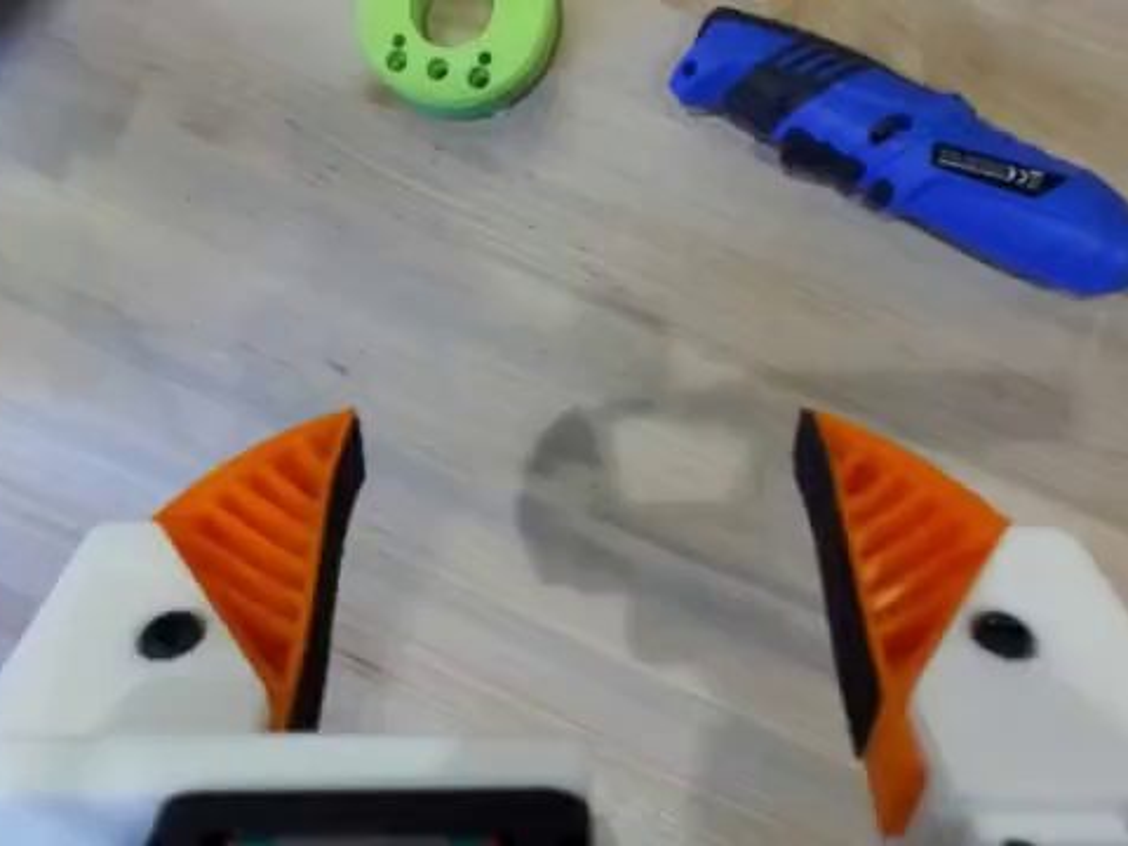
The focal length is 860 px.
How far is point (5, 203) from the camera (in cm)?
42.4
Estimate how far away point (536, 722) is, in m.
0.403
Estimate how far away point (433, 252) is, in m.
0.402
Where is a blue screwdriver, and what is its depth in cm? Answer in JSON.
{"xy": [920, 160], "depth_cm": 33.8}
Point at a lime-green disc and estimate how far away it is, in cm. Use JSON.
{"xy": [454, 50], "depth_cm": 37.7}
